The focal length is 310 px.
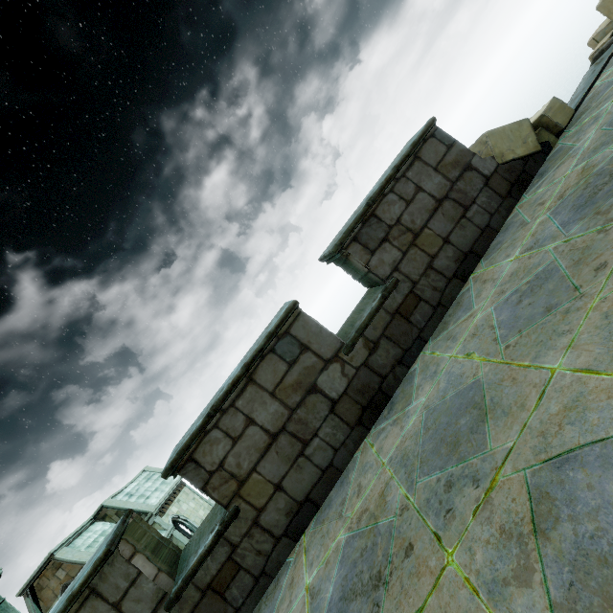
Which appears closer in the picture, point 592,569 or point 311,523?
point 592,569

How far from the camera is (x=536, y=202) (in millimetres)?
3596

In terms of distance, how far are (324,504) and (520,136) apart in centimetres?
537

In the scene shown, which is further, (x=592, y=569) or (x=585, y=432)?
(x=585, y=432)

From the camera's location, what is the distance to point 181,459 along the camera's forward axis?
333 centimetres

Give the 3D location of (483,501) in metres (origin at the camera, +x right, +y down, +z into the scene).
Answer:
(0.96, 1.06, 1.66)

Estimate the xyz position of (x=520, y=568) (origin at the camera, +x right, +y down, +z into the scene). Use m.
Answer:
(0.91, 1.11, 1.30)

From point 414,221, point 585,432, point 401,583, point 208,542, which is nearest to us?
point 585,432

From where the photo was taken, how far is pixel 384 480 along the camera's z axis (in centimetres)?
262

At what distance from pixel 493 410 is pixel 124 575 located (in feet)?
12.8

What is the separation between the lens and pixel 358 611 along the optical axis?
1.93 metres

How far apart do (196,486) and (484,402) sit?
2.99 metres

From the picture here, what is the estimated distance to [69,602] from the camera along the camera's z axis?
305 cm

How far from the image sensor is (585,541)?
1163 mm

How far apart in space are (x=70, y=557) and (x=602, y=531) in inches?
928

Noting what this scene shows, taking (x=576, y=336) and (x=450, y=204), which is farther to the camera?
(x=450, y=204)

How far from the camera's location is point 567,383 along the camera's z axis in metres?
1.67

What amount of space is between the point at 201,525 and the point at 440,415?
3.22 m

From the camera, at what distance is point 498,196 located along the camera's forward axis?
4129 mm

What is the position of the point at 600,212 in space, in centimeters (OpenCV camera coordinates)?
(231, -74, 241)

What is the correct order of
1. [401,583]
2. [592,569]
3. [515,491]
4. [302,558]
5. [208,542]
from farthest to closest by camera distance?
[208,542], [302,558], [401,583], [515,491], [592,569]

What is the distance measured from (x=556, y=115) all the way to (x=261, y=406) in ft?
18.1

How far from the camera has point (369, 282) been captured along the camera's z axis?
421cm
